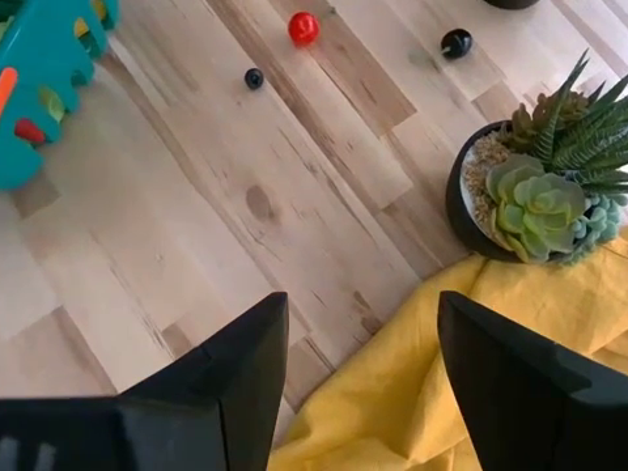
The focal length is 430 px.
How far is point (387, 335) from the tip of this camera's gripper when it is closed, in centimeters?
20.1

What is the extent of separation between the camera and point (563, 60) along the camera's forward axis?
0.374 metres

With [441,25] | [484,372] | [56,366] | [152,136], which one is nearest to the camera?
[484,372]

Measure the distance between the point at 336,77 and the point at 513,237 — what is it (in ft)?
0.643

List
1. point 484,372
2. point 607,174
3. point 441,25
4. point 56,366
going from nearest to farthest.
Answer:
point 484,372 → point 607,174 → point 56,366 → point 441,25

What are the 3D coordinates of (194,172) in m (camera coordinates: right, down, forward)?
(-0.092, -0.049, 0.330)

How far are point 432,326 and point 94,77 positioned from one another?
1.068 feet

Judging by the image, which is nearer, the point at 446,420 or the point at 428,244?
the point at 446,420

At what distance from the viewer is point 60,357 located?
29.5cm

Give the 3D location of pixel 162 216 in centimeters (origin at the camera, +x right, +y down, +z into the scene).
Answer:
(-11.3, -1.4, 32.1)

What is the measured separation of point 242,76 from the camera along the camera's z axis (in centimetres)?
35.0

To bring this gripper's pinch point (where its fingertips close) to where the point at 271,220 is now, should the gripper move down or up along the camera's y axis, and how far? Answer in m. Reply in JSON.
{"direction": "up", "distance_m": 0.030}

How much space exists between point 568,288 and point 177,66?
1.162 feet

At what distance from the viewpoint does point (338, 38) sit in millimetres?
363

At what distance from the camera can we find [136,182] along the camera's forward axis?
0.325 meters

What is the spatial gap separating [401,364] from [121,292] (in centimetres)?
20.6

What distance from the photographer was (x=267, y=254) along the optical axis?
0.320 m

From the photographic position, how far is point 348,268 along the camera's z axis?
12.65 inches

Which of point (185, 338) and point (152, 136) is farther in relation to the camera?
point (152, 136)

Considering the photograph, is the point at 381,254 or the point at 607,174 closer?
the point at 607,174

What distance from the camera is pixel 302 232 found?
1.065ft

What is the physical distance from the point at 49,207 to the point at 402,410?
0.294 meters

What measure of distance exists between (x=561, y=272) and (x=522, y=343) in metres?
0.288

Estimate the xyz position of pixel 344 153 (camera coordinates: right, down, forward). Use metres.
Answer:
(0.025, -0.066, 0.341)

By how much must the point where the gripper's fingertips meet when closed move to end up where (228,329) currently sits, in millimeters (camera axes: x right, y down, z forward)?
(-31, -1, -26)

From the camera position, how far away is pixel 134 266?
1.022 ft

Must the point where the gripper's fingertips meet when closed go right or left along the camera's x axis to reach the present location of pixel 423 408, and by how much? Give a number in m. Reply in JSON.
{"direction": "right", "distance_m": 0.057}
